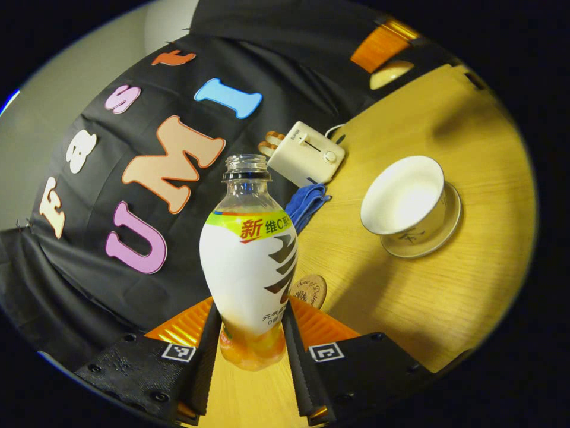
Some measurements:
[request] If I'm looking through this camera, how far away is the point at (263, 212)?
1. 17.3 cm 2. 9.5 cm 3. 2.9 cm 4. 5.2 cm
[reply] 2
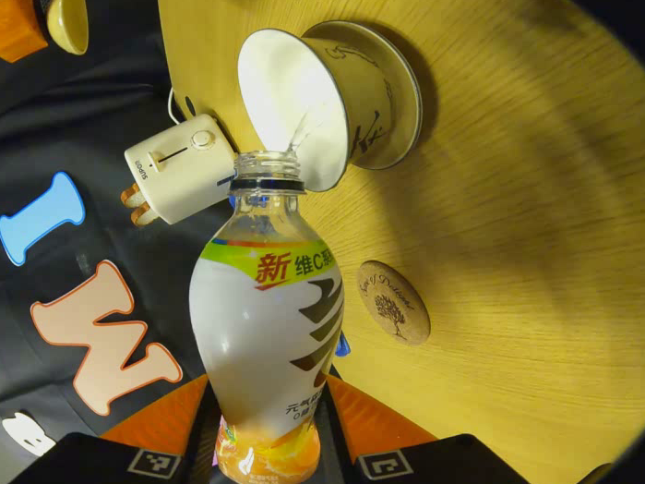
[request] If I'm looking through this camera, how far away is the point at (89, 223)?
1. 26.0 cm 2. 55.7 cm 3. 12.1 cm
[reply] 2
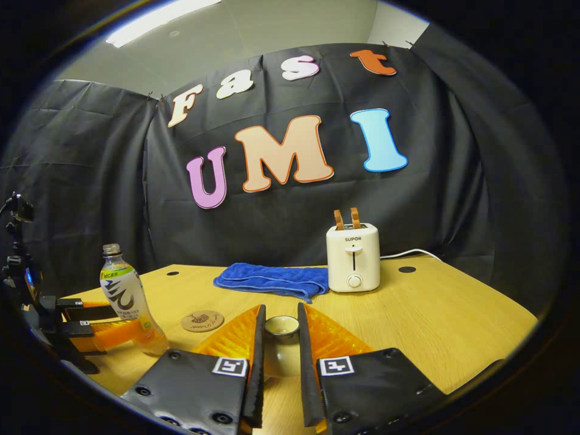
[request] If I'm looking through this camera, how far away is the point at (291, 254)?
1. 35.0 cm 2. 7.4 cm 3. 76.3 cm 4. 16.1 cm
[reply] 3
